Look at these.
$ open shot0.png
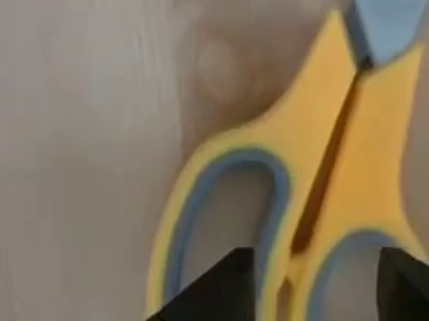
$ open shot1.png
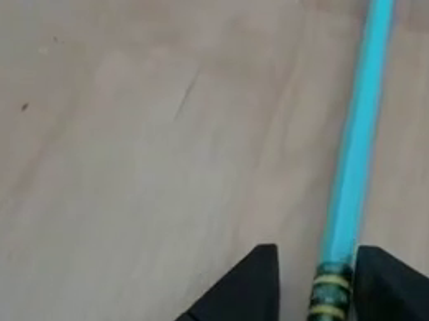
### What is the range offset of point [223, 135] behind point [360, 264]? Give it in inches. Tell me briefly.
1 inch more distance.

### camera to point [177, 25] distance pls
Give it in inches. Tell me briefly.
Close to 5 inches.

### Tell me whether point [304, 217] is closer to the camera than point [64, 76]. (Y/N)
Y

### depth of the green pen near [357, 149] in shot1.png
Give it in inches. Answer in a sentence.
The green pen near [357, 149] in shot1.png sits about 4 inches away.

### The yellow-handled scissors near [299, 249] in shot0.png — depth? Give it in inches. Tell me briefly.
Roughly 5 inches from the viewpoint.

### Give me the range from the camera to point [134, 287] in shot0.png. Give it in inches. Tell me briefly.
Close to 5 inches.

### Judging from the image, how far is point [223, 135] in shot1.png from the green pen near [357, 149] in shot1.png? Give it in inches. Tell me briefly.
Roughly 1 inch in a straight line.

